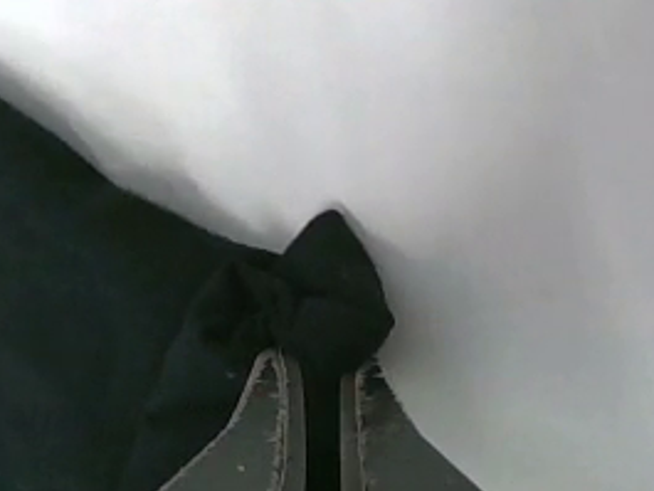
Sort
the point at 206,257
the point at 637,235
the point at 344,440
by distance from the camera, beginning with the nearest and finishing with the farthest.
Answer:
the point at 344,440 < the point at 637,235 < the point at 206,257

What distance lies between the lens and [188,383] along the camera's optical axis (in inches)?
6.39

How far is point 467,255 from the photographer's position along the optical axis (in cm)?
14.0

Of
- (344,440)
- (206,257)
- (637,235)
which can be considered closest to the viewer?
(344,440)

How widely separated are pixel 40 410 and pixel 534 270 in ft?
0.33

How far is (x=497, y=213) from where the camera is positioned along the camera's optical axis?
135mm

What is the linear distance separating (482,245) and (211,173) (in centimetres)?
4.8

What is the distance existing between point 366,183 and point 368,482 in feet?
0.20

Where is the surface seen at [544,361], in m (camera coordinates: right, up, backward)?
(0.031, -0.017, -0.138)

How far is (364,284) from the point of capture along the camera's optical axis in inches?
5.76

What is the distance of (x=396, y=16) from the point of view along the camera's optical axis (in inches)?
5.32

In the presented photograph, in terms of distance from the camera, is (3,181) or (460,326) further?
(3,181)

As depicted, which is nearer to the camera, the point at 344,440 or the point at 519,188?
the point at 344,440

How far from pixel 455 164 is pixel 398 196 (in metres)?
0.01

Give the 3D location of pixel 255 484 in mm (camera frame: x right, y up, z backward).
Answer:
(-7, -23, -93)

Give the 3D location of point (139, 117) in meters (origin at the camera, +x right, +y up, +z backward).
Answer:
(-0.032, 0.022, -0.163)

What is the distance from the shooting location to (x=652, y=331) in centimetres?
12.9

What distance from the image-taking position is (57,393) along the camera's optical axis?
179 millimetres

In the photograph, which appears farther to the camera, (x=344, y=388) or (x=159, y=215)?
(x=159, y=215)

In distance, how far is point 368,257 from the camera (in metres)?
0.15

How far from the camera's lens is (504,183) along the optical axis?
0.13 metres

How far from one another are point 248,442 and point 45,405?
0.09 metres
